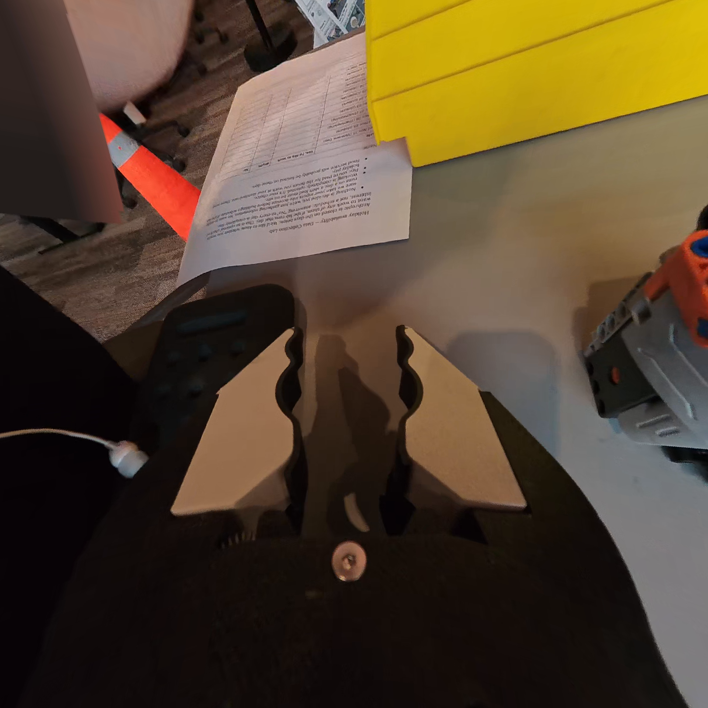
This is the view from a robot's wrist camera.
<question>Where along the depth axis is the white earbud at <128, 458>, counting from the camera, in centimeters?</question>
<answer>The depth is 15 cm.</answer>
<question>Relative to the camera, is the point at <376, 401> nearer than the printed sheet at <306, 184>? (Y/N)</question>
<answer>Y</answer>
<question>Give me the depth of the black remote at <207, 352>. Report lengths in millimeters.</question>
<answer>Approximately 176 mm.</answer>
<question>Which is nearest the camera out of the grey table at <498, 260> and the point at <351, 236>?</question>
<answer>It looks like the grey table at <498, 260> is nearer.</answer>
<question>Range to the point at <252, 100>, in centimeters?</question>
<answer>33 cm from the camera.</answer>
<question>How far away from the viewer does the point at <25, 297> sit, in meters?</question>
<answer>About 0.12 m.</answer>
